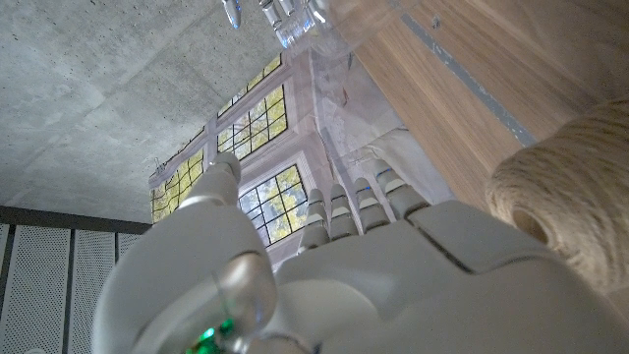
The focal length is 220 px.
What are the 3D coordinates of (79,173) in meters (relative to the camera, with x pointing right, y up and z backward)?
(-1.040, 0.038, -0.987)

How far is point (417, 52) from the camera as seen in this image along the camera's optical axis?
1.094 ft

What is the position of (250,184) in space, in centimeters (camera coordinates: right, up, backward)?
(-18.0, -0.4, -65.8)

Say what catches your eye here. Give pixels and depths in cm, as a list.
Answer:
- twine spool (565, 192): 8.9 cm

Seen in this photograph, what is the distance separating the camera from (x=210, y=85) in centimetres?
90.2

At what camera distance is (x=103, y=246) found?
47.49 inches

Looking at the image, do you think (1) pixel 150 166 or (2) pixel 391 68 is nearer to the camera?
(2) pixel 391 68

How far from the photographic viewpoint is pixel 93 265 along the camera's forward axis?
1128 millimetres

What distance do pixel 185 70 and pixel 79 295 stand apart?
3.571 feet

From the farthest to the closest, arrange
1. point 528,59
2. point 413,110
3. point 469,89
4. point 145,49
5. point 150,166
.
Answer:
1. point 150,166
2. point 145,49
3. point 413,110
4. point 469,89
5. point 528,59

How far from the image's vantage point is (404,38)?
0.350 meters

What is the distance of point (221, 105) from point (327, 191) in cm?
71.5

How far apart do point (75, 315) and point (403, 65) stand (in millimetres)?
1552

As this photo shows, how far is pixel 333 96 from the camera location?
2.081ft

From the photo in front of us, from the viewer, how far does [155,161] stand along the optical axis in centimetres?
110.5

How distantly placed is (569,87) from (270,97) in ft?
2.257

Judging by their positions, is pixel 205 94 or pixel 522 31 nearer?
pixel 522 31

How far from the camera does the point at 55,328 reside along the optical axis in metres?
0.925
